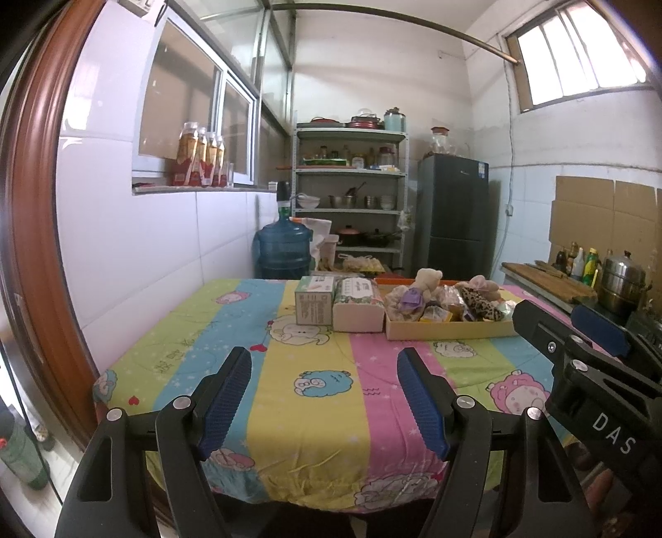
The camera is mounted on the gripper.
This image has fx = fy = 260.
Point (184, 87) sits 54.5 centimetres from the camera.
The distance separating point (129, 251) and point (401, 469) is roughly 54.1 centimetres.
The distance of point (337, 432) from point (369, 380) is about 9.5 centimetres.
From the viewpoint of this photo, point (337, 432) is 23.3 centimetres away.
Weighing point (401, 469) against point (330, 329) for camera distance, the nearer is point (401, 469).
Looking through the camera, point (358, 426) is about 23.9 centimetres away.
